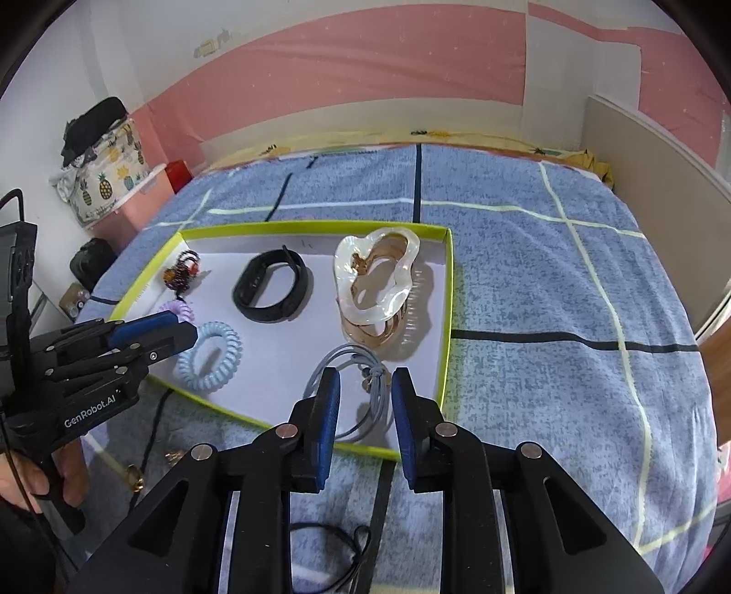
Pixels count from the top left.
### Please verify whether the lens is less than 20 centimeters from the point at <357, 527>. Yes or no?
yes

### Guess how far the point at <182, 113> is from the lens. I need it in centimetres.
109.9 centimeters

### The point at <466, 462> vs the point at <192, 176>, which is nearer the lens?
the point at <466, 462>

